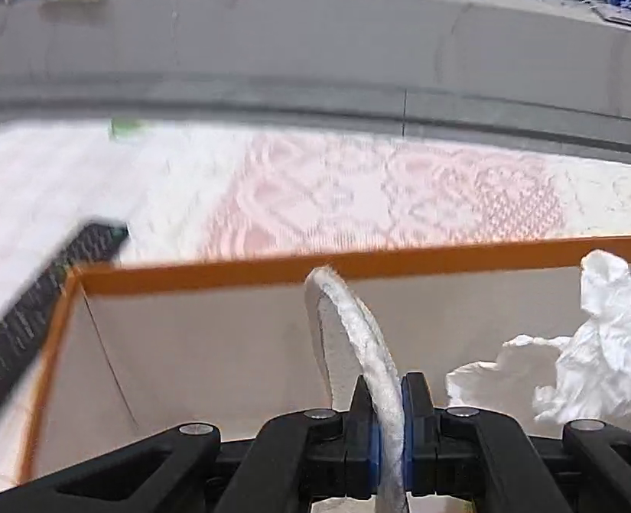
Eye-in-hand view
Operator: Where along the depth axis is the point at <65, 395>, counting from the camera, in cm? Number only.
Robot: 20.8
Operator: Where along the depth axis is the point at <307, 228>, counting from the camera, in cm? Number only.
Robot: 43.4
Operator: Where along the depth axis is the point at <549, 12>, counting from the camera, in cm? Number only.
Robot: 141.8
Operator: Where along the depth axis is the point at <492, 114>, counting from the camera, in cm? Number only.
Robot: 153.7
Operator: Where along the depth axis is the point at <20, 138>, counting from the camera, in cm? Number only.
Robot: 56.6
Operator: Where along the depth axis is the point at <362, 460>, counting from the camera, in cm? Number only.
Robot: 9.5
